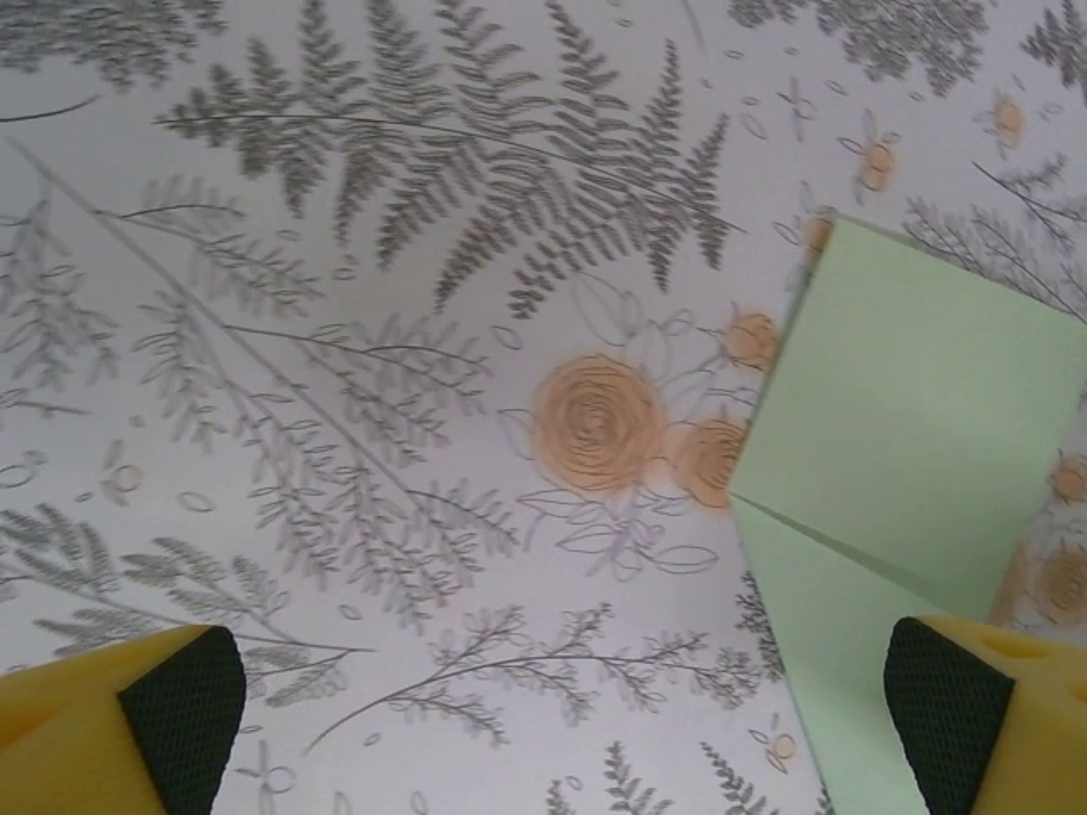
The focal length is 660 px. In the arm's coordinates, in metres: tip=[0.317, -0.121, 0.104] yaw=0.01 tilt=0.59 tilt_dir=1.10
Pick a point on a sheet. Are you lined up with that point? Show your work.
Sheet: at (398, 301)
Spot straight below the gripper: (461, 557)
Gap right in the picture ≈ -0.017 m
Gap up in the picture ≈ 0.069 m
Picture right, in the arm's axes = (cos(yaw), sin(yaw)) = (cos(0.01), sin(0.01)) = (1.000, 0.010)
Picture up, in the arm's axes = (-sin(yaw), cos(yaw)) = (-0.010, 1.000)
Move = gap right × picture right + gap up × picture up = -0.017 × (1.000, 0.010) + 0.069 × (-0.010, 1.000) = (-0.018, 0.069) m
New position = tip + move = (0.317, -0.121) + (-0.018, 0.069) = (0.299, -0.052) m
Distance to move = √((-0.018)² + 0.069²) = 0.071 m
Lined up (within 0.02 m)? 0.071 ≥ 0.02, so no
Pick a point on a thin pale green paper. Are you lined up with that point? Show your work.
Thin pale green paper: at (919, 406)
Spot straight below the gripper: (461, 557)
Gap right in the picture ≈ 0.152 m
Gap up in the picture ≈ 0.041 m
Picture right, in the arm's axes = (cos(yaw), sin(yaw)) = (cos(0.01), sin(0.01)) = (1.000, 0.010)
Picture up, in the arm's axes = (-sin(yaw), cos(yaw)) = (-0.010, 1.000)
Move = gap right × picture right + gap up × picture up = 0.152 × (1.000, 0.010) + 0.041 × (-0.010, 1.000) = (0.152, 0.043) m
New position = tip + move = (0.317, -0.121) + (0.152, 0.043) = (0.469, -0.078) m
Distance to move = √(0.152² + 0.043²) = 0.158 m
Lined up (within 0.02 m)? 0.158 ≥ 0.02, so no
